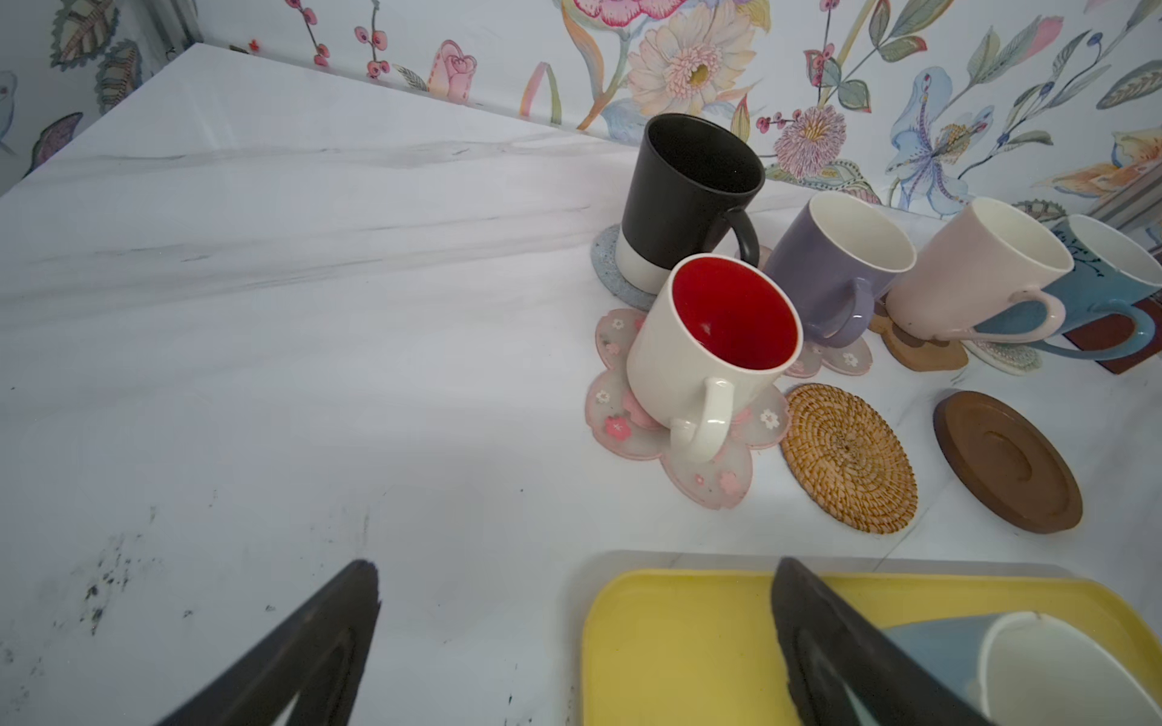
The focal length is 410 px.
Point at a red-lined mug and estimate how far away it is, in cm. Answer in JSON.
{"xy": [720, 323], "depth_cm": 28.3}
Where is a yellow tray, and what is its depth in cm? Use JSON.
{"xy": [679, 646], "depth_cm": 20.9}
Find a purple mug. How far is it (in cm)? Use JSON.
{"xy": [841, 253], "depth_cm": 28.8}
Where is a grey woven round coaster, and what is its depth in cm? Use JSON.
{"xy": [631, 296], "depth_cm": 33.9}
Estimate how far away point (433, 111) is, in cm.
43.0
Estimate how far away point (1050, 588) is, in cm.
27.2
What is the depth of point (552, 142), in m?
0.447
